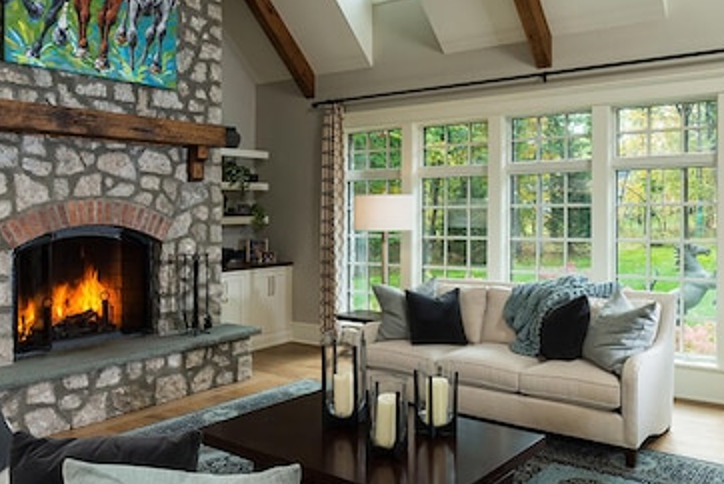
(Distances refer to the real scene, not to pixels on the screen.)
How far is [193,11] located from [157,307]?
7.73 ft

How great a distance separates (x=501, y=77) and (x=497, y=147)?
1.96 feet

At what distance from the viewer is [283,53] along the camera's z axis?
6.88 metres

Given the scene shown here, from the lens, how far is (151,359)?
4.99m

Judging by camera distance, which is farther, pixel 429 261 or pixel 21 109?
pixel 429 261

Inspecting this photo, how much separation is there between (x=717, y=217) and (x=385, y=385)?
3182 mm

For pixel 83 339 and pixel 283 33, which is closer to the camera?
pixel 83 339

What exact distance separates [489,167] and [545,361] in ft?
7.21

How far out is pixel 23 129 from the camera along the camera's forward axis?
448cm

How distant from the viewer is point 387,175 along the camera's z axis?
676 cm

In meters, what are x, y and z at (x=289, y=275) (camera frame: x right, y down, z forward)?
(-0.76, 0.34, 7.38)

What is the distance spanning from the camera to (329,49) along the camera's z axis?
21.9ft

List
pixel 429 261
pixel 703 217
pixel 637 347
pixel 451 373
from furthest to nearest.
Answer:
pixel 429 261, pixel 703 217, pixel 637 347, pixel 451 373

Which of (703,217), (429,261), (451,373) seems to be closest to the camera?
(451,373)

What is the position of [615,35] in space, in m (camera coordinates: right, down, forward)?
(1.95, -1.60, 5.08)

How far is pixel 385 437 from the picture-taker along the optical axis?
2.76 meters

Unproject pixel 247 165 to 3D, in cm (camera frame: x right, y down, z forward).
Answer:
(-123, -84, 756)

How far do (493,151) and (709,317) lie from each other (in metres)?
2.19

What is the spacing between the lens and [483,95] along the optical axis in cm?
587

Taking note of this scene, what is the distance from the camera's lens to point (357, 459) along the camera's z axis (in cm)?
278

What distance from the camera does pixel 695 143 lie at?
16.0 ft

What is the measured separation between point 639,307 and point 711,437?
100cm

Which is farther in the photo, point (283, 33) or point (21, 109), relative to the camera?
point (283, 33)
